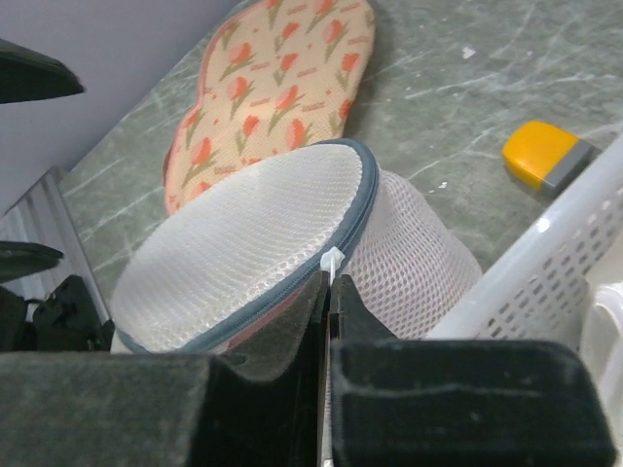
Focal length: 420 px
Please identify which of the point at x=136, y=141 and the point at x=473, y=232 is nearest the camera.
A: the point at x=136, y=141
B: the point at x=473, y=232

B

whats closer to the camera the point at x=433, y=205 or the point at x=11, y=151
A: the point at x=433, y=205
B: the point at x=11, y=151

A

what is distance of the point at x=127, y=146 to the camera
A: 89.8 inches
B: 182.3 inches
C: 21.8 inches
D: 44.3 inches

C

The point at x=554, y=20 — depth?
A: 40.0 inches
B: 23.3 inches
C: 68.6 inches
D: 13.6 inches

D

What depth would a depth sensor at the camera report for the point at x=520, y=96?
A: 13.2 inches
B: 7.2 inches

A

